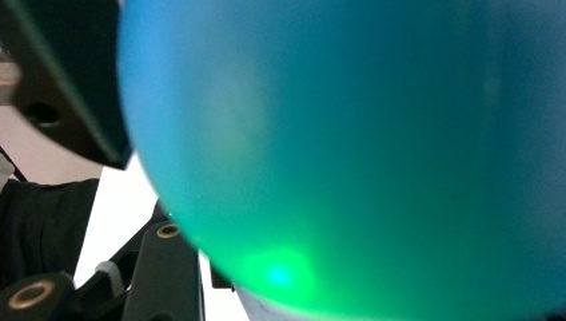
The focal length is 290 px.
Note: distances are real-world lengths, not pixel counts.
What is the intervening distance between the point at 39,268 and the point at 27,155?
1044 millimetres

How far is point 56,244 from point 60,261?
0.022m

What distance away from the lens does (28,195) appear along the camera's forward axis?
378 mm

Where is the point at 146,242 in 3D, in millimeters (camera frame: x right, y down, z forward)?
(-34, 20, 72)

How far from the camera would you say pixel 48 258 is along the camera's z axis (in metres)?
0.333

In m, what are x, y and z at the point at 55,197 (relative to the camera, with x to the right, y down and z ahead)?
(-0.300, 0.049, 0.380)

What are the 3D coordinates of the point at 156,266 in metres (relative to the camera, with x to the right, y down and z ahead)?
(-0.028, 0.024, 0.065)

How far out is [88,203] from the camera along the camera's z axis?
1.228 ft

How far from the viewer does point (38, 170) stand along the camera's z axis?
1060 millimetres

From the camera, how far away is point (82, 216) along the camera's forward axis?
0.361m

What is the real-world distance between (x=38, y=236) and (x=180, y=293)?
400 mm

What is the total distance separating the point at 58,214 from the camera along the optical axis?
1.180 ft

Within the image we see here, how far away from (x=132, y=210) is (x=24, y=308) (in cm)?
21.2

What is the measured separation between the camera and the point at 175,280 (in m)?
0.062

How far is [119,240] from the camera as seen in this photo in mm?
235

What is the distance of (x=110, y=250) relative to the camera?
230 millimetres

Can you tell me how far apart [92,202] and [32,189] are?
9.3 cm
